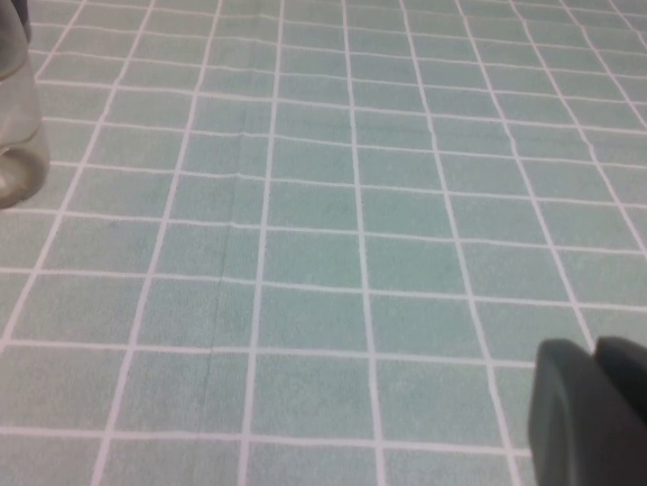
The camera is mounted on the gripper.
* **farther item, the point at [91, 194] vs the point at [600, 78]:** the point at [600, 78]
* **estimated depth of the point at [75, 407]:** 257 mm
* **dist the point at [278, 48] to the point at [64, 51]:** 143 mm
* **3D dist the point at [382, 49] to the point at [173, 74]:** 157 mm
* **measured distance the point at [91, 194] to the point at [600, 78]:** 372 mm
